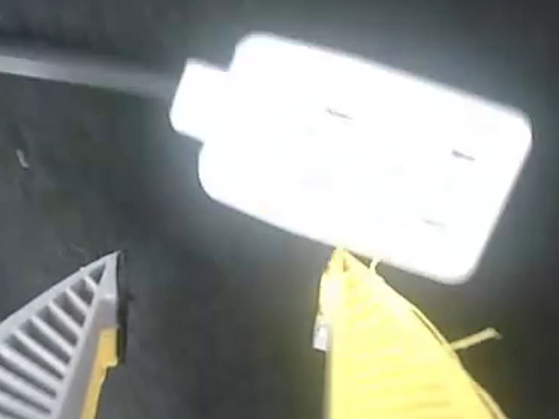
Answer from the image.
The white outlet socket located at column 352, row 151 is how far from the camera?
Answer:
Approximately 125 mm.
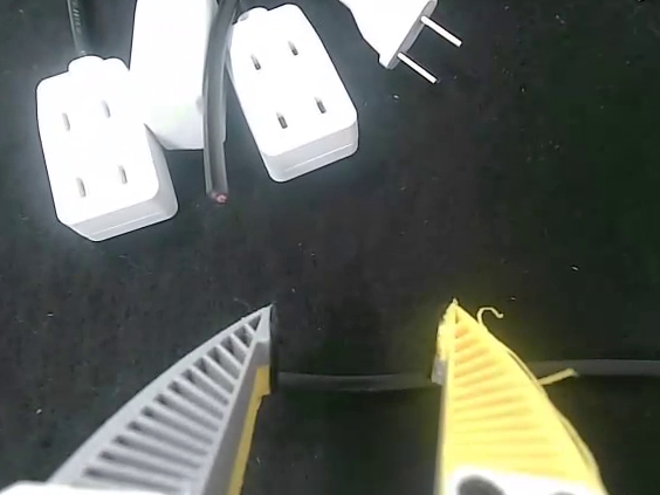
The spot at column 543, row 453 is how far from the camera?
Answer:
Approximately 82 mm.
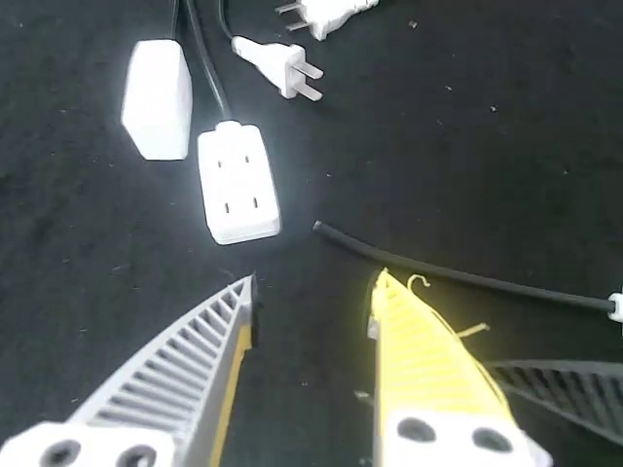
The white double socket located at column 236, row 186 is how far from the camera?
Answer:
Approximately 184 mm.
